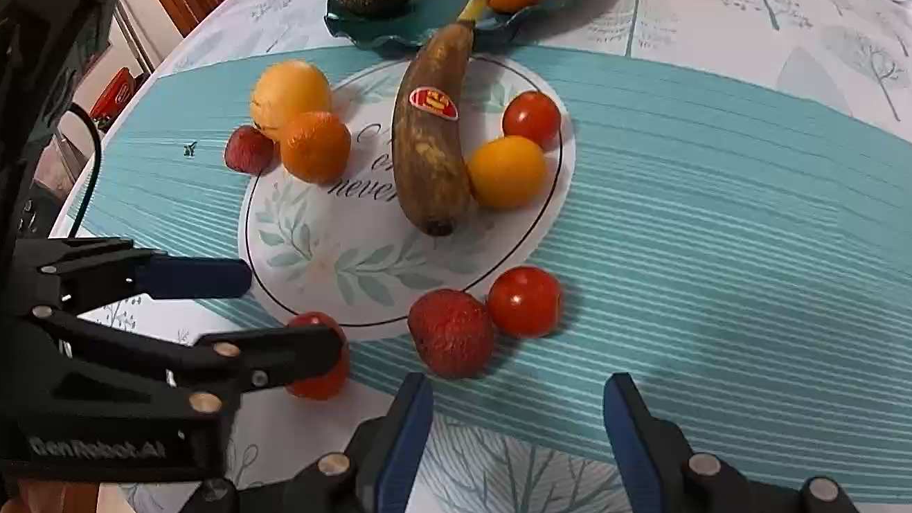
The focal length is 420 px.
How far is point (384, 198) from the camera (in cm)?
20.6
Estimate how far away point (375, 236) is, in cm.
19.7
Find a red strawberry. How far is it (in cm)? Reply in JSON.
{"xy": [448, 322], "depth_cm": 14.2}
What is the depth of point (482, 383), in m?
0.161
